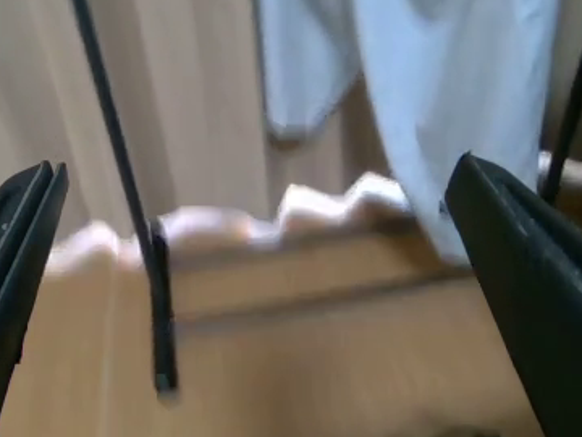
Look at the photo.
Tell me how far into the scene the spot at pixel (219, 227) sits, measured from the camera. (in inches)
about 44.6 in
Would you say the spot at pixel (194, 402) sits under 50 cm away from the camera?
no
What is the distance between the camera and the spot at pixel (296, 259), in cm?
about 105.6 cm
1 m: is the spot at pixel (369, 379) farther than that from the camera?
no
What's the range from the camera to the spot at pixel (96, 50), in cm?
about 66.0 cm
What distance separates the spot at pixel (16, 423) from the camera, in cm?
about 80.7 cm
